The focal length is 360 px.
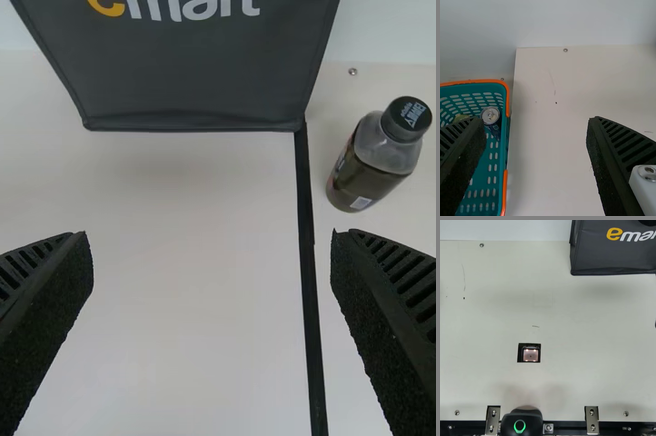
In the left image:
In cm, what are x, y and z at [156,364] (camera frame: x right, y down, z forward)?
(-6.6, 15.6, 38.5)

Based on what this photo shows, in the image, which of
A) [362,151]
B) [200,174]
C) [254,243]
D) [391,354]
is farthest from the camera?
[200,174]

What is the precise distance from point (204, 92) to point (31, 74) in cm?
28.5

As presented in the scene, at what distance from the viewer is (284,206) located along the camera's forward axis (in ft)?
1.473

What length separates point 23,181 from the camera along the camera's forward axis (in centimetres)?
46.5

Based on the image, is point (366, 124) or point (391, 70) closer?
point (366, 124)

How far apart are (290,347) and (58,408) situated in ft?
0.818

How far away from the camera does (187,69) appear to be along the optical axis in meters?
0.376

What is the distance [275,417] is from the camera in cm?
36.5

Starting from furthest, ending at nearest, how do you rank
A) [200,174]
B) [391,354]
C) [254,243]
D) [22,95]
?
[22,95] → [200,174] → [254,243] → [391,354]

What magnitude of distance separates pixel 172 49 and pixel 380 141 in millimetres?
218

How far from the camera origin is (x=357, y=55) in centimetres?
52.2

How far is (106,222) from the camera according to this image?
17.48 inches

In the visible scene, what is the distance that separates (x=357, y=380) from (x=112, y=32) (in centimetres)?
43.1

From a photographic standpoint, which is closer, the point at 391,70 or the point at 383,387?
the point at 383,387

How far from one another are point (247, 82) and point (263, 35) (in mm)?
65

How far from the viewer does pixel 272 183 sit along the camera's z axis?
46.1cm

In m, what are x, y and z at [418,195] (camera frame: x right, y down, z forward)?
(0.263, -0.029, 0.452)

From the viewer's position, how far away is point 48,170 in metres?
0.471

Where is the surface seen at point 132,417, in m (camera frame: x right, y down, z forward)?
(-0.088, 0.204, 0.367)

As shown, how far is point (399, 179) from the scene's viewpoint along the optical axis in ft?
1.125

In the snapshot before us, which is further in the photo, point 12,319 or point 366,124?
point 366,124

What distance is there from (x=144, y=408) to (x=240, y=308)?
14.3 cm
